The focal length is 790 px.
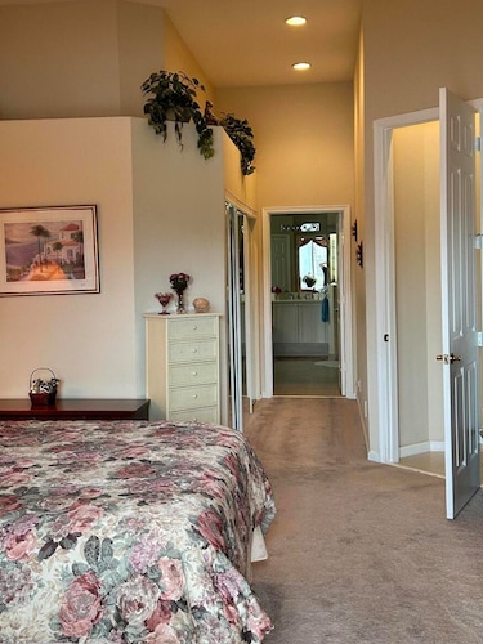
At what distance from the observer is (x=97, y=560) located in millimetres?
2095

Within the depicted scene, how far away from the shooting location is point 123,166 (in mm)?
5105

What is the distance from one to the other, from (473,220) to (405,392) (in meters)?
1.55

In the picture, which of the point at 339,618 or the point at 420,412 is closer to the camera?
the point at 339,618

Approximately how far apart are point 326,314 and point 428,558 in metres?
8.65

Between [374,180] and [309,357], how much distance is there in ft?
22.9

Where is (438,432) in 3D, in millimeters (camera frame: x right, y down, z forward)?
(1463, 813, 5998)

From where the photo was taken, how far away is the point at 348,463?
223 inches

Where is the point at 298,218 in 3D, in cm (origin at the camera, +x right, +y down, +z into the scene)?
(90, -167, 1257)

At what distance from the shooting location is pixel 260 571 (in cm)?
367

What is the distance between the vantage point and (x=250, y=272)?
8.09 meters

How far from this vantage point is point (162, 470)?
2.61 meters

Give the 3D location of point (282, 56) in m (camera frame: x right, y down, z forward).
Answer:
(0.38, -2.42, 7.04)

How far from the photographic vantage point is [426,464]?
5.58m

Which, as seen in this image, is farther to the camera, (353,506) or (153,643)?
(353,506)

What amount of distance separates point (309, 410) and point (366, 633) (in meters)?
4.79

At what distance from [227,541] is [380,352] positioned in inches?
131

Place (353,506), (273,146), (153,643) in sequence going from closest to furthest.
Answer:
(153,643) → (353,506) → (273,146)

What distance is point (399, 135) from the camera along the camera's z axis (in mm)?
5726

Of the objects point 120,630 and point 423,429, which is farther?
point 423,429

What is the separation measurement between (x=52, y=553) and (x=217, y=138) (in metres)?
3.81

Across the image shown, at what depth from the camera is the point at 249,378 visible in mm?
8261

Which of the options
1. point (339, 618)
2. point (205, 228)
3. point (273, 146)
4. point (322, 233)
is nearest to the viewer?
point (339, 618)
